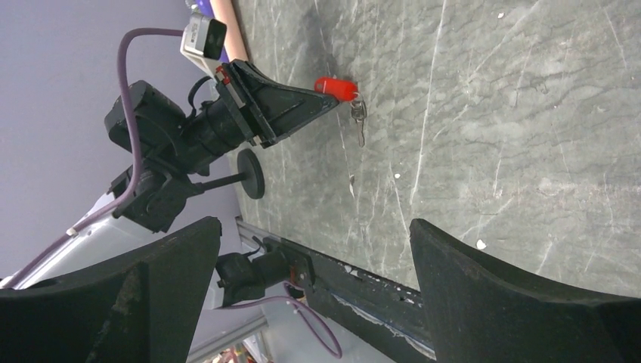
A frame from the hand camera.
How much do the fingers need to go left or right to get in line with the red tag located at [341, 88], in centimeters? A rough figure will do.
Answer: 2 centimeters right, approximately.
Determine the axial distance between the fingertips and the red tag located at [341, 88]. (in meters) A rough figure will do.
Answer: Around 0.23 meters forward.
